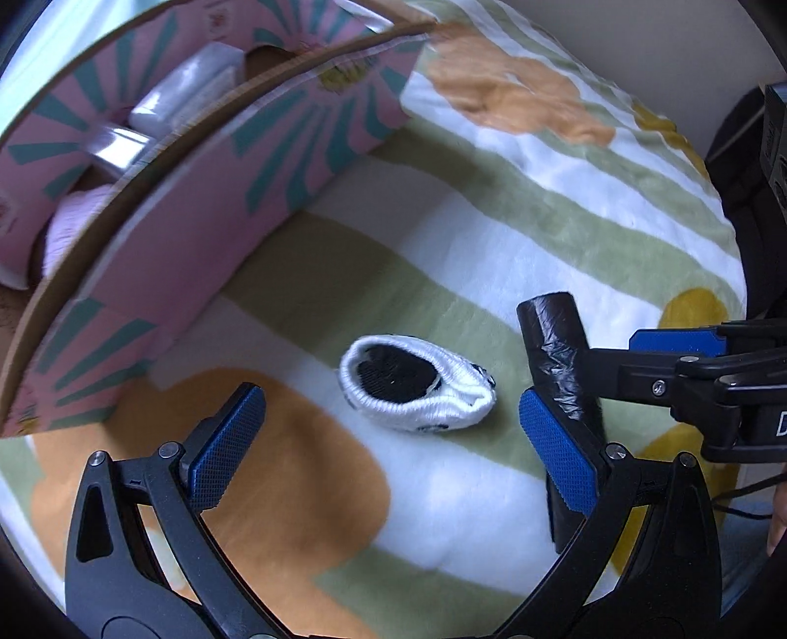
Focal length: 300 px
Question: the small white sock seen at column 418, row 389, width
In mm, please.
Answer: 38

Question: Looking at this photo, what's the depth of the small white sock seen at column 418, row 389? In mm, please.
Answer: 114

